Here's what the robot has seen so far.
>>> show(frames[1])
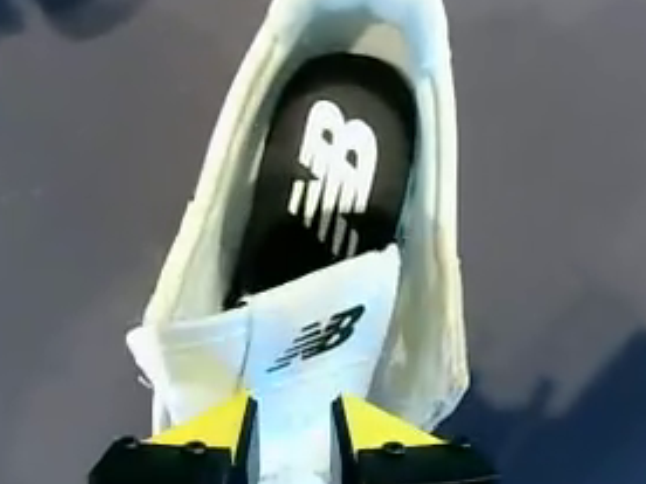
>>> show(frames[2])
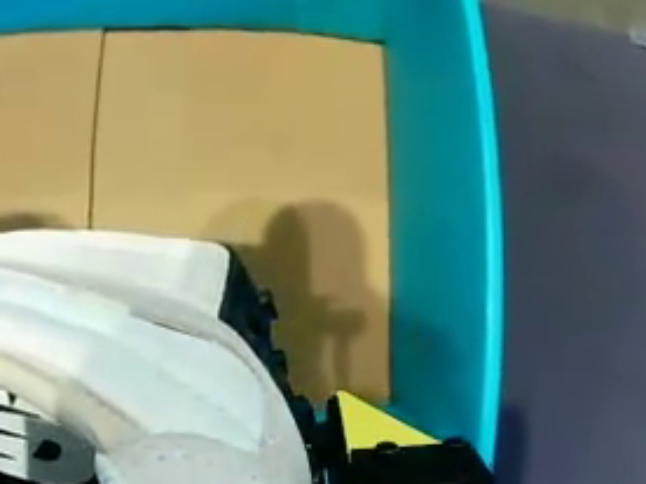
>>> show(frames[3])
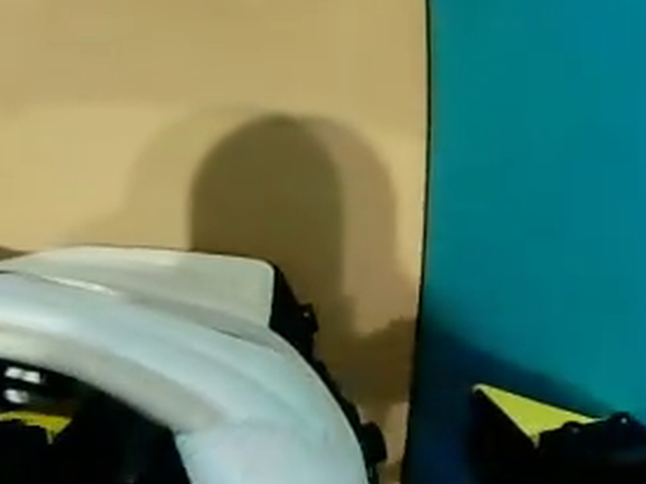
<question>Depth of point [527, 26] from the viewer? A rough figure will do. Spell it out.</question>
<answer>Eleven centimetres</answer>
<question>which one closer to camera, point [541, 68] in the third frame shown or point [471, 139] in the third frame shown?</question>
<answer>Point [541, 68] in the third frame shown</answer>
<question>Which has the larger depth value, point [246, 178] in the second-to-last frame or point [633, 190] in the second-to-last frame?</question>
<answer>Point [633, 190] in the second-to-last frame</answer>
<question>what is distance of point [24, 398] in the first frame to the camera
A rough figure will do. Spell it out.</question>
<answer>Twenty-two centimetres</answer>
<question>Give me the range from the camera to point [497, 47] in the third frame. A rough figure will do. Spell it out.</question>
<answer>Thirteen centimetres</answer>
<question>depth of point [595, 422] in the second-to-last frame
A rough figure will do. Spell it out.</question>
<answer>Thirty-eight centimetres</answer>
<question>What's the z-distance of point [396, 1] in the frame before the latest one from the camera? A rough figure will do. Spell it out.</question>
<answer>Thirty centimetres</answer>
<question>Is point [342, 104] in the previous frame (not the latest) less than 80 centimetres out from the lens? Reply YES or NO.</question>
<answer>YES</answer>
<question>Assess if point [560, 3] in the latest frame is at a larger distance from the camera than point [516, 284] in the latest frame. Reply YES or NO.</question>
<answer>NO</answer>
